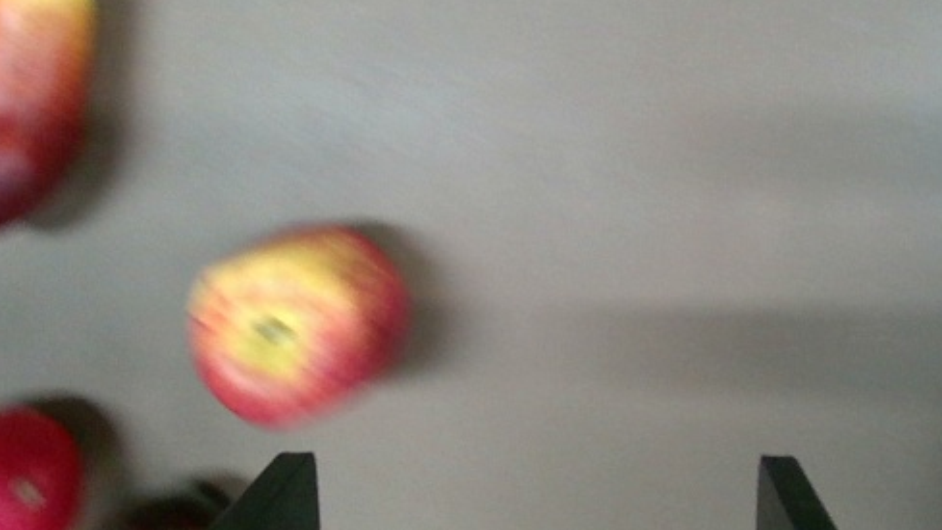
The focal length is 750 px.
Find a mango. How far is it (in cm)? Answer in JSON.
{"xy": [20, 78], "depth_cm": 27.5}
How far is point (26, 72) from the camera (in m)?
0.28
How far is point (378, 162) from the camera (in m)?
0.31
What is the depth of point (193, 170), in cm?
31.8
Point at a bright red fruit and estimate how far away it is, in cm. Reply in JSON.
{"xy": [12, 494], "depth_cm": 28.7}
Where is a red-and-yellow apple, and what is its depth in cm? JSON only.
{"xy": [293, 326], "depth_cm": 25.2}
